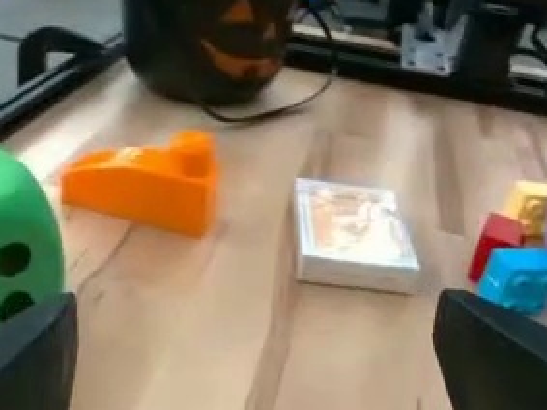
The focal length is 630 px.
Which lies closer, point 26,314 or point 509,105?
point 26,314

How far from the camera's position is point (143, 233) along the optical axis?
0.370 m

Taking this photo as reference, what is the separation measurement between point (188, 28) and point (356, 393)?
0.326 m

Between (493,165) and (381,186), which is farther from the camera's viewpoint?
(493,165)

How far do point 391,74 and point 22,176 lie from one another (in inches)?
19.02

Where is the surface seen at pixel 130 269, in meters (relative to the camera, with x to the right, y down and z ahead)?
(-0.079, 0.036, 0.338)

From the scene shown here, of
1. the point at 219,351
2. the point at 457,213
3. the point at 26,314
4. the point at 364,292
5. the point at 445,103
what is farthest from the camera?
the point at 445,103

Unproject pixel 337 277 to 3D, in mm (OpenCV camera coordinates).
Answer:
(34, 40, 355)

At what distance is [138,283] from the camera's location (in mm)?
329

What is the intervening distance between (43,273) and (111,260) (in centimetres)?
8.1

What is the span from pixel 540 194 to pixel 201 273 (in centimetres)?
23.3

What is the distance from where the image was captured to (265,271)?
1.172 ft

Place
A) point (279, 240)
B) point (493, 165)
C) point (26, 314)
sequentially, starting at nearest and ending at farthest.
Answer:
point (26, 314)
point (279, 240)
point (493, 165)

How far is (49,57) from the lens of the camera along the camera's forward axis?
0.567 metres

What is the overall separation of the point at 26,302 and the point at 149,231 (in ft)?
0.392

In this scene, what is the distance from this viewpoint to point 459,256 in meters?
0.406

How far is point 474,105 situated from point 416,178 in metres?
0.204

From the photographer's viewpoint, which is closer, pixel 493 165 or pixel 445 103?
pixel 493 165

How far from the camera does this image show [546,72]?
2.269 feet

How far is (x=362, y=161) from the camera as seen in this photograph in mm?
503

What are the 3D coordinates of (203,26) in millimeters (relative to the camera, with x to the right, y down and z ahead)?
(-56, -142, 495)

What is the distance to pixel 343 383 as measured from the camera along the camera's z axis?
293 millimetres

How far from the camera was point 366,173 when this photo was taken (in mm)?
487
